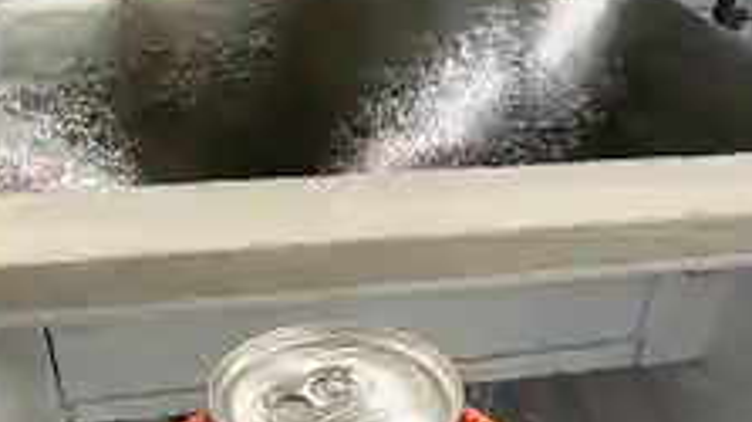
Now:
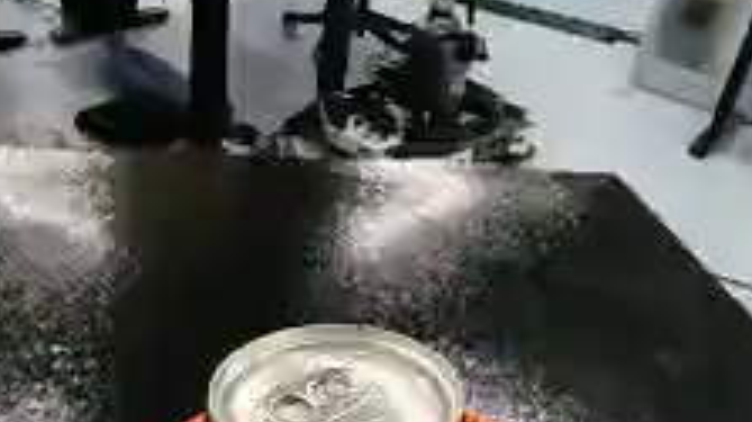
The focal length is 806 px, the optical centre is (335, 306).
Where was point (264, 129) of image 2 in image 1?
hidden
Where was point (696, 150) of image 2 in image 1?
hidden
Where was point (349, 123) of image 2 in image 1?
hidden
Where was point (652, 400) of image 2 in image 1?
[649, 90]
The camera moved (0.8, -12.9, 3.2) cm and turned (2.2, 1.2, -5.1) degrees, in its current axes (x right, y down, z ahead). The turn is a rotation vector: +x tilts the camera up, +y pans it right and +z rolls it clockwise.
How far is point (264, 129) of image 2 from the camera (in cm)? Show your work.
In image 1: hidden, so can't triangulate
Depth: about 265.8 cm
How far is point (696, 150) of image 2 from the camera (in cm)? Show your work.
In image 1: hidden, so can't triangulate
Depth: about 294.9 cm
